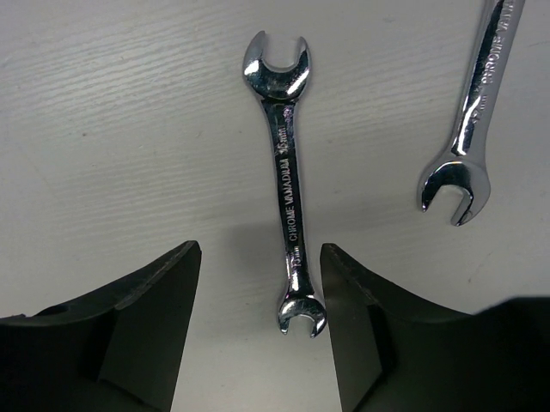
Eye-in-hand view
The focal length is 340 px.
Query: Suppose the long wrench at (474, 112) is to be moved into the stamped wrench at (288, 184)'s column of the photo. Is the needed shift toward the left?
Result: Yes.
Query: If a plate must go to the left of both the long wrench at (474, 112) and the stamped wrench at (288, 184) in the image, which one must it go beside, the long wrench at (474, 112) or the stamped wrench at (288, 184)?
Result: The stamped wrench.
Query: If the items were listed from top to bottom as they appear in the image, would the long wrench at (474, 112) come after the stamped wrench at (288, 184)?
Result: No.
